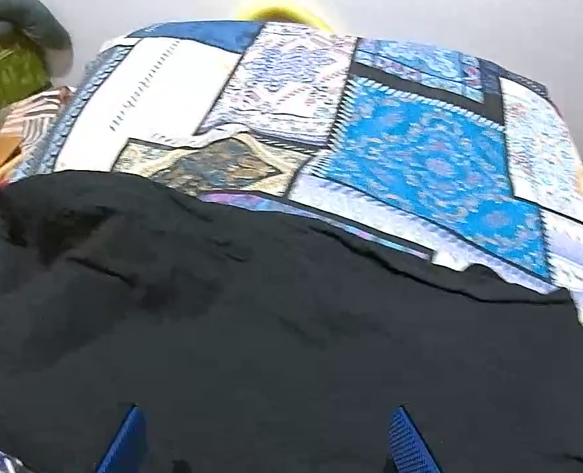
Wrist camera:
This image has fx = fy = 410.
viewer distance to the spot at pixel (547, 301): 0.227 m.
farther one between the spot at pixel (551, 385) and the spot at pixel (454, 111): The spot at pixel (454, 111).
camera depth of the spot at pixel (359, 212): 0.331 m.
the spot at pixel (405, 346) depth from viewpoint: 0.196 m.
